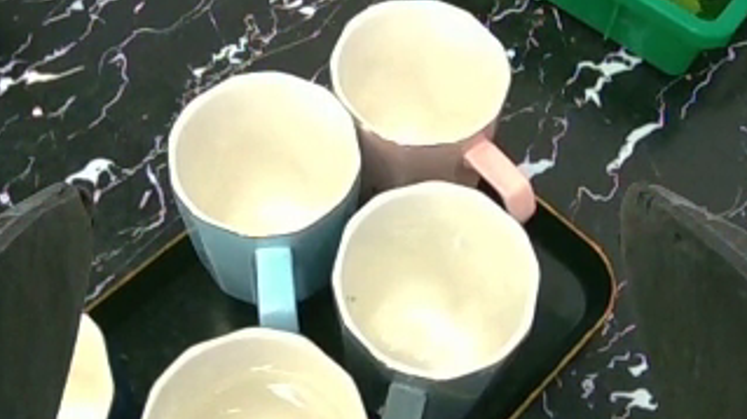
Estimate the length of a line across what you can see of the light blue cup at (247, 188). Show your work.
Actual size ≈ 7.9 cm
Endpoints: (170, 160), (343, 225)
Size in pixels = √((343 − 170)² + (225 − 160)²) = 185 px
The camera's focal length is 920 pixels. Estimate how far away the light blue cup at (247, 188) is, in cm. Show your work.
Depth = focal length × actual size ÷ size in pixels = 920 × 7.9 ÷ 185 = 39.3 cm
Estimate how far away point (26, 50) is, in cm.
56.7
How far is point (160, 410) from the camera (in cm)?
33.2
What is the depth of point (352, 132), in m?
0.40
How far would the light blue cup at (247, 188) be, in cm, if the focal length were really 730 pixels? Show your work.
Depth = focal length × actual size ÷ size in pixels = 730 × 7.9 ÷ 185 = 31.2 cm
